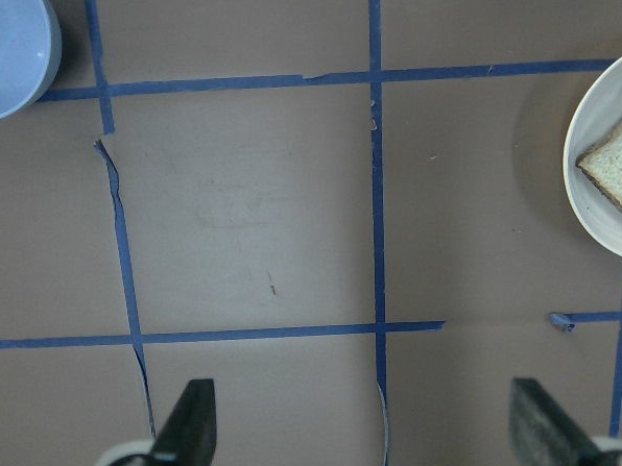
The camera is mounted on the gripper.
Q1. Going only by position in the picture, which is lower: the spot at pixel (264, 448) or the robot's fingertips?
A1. The spot at pixel (264, 448) is lower in the picture.

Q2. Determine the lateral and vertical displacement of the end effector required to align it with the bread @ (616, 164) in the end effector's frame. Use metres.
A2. Go 0.243 m right and 0.074 m up.

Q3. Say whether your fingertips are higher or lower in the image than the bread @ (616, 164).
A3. The fingertips are lower in the image.

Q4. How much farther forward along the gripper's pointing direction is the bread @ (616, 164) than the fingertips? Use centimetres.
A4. Estimated 27.4 cm.

